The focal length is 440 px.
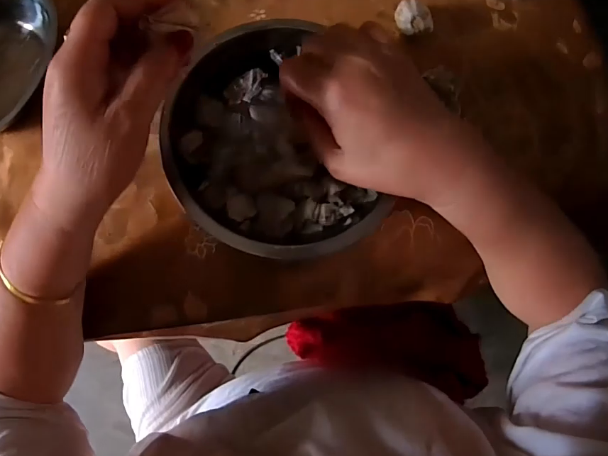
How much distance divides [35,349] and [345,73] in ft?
0.85

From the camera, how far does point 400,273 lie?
0.33m

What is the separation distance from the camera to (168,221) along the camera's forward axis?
32.4cm

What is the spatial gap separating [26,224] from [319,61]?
0.637 feet

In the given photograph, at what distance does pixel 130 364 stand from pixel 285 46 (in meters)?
0.47

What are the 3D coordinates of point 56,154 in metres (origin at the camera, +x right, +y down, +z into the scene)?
(-0.120, -0.037, 0.187)

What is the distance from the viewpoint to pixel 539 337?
309 mm

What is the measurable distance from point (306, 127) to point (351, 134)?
0.161 ft

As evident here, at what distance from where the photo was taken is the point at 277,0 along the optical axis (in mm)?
351

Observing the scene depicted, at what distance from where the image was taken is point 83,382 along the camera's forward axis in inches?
38.72

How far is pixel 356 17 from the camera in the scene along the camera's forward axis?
355 mm

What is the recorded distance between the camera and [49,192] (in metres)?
0.20

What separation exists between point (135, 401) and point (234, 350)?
516 millimetres

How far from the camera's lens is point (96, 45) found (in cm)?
18.2

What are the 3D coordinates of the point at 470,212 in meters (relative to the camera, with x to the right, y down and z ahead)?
(0.106, -0.010, 0.263)

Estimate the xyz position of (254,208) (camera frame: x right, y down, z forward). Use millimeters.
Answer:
(-33, -14, 295)

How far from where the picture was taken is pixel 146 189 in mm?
323
